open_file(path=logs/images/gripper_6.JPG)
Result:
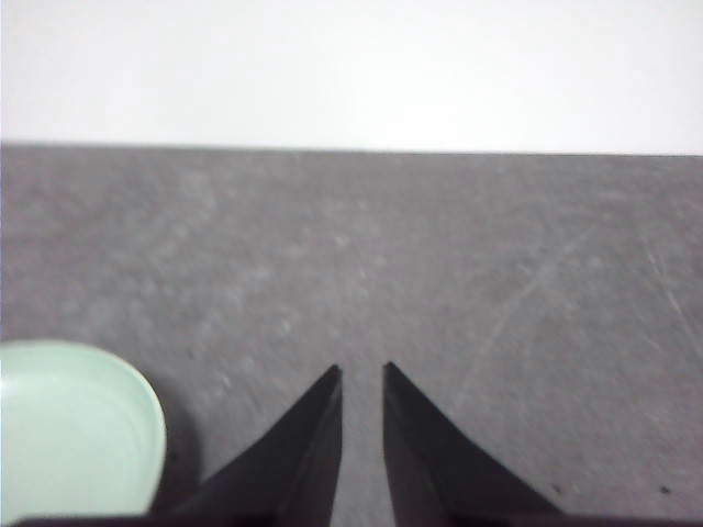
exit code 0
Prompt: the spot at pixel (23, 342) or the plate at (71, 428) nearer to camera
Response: The plate at (71, 428) is the nearer one.

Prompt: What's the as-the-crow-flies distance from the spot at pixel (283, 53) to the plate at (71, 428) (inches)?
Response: Close to 20.2 inches.

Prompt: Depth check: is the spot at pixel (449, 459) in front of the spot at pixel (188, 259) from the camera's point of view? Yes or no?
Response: Yes.

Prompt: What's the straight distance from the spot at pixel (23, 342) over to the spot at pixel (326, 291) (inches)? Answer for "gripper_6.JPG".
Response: Estimated: 8.5 inches.

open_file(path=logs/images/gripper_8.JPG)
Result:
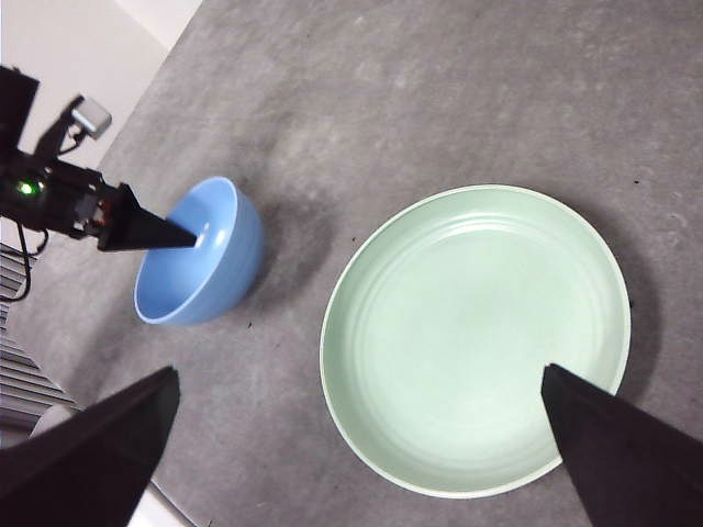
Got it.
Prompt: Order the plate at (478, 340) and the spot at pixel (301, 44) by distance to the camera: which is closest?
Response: The closer one is the plate at (478, 340).

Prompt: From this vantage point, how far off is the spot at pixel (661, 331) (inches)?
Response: Maybe 10.6 inches.

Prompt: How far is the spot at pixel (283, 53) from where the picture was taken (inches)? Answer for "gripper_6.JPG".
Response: That's 25.1 inches.

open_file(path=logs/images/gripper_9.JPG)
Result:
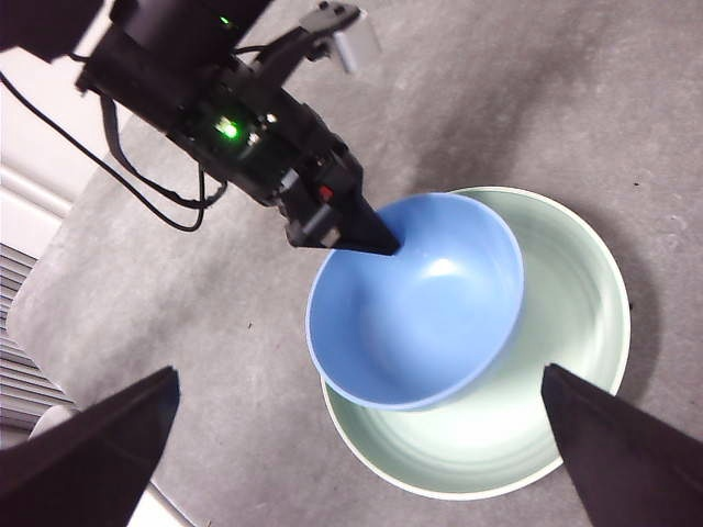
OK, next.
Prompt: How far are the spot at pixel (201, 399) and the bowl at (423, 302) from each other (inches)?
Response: roughly 8.9 inches

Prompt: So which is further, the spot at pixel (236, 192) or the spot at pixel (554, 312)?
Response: The spot at pixel (236, 192), by depth.

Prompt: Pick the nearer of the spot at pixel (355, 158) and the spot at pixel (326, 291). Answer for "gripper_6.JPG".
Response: It looks like the spot at pixel (326, 291) is nearer.

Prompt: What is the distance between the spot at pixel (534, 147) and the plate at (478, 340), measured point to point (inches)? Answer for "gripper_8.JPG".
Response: Around 5.9 inches.

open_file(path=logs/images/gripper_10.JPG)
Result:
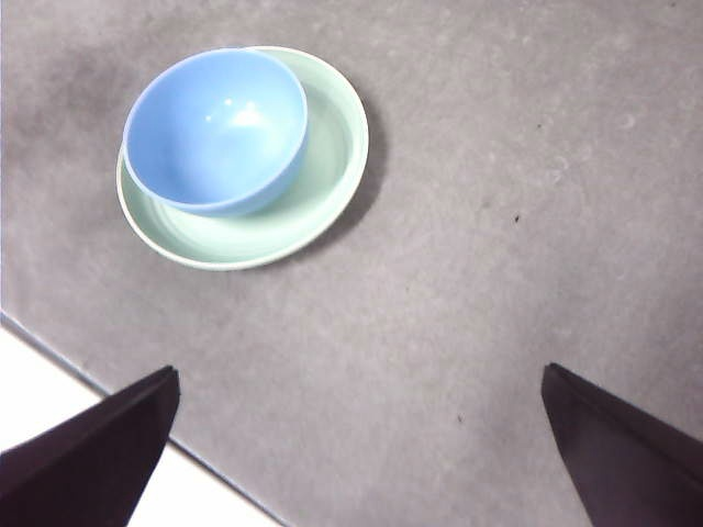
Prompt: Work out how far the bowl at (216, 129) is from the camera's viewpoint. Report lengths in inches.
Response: I'd say 15.8 inches.

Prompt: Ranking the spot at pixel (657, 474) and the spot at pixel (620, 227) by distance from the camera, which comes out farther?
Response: I'd go with the spot at pixel (620, 227).

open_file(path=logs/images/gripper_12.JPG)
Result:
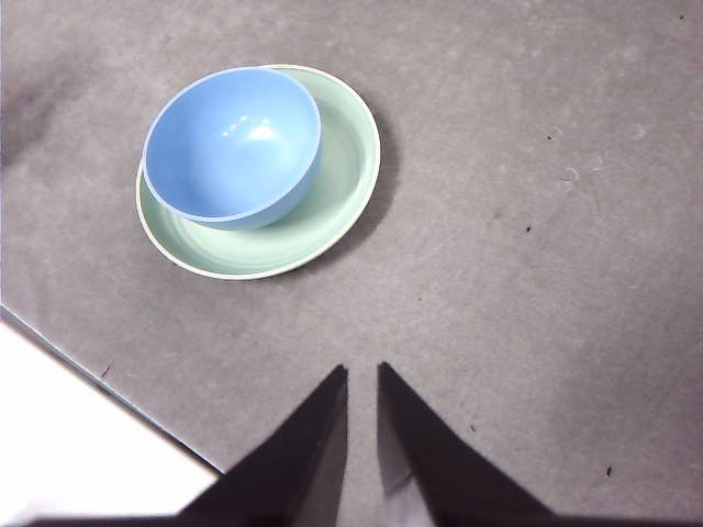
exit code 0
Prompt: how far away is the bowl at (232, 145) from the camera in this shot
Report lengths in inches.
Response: Estimated at 16.3 inches.

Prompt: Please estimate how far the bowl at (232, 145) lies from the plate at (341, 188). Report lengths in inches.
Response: Around 4.0 inches, point to point.

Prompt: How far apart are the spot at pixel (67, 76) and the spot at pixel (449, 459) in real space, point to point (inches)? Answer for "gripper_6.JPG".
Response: The distance is about 30.3 inches.

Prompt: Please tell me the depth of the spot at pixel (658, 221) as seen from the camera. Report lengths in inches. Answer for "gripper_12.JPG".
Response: Looks like 13.9 inches.

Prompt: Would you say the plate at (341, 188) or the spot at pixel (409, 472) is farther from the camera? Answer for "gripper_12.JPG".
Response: Probably the plate at (341, 188).

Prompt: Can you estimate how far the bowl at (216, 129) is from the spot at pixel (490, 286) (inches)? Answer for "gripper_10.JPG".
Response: Straight line: 9.8 inches.

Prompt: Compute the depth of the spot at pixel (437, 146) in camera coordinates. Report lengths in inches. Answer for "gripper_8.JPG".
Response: Roughly 16.3 inches.

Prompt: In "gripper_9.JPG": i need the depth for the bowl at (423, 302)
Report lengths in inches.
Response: Roughly 13.3 inches from the viewpoint.

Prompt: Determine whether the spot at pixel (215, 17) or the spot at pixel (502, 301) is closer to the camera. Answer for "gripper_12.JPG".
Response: The spot at pixel (502, 301), I think.

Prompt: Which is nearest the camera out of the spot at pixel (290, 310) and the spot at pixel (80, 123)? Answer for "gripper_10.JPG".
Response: Should be the spot at pixel (290, 310).

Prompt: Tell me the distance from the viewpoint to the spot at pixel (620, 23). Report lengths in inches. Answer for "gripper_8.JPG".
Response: Roughly 14.5 inches from the viewpoint.

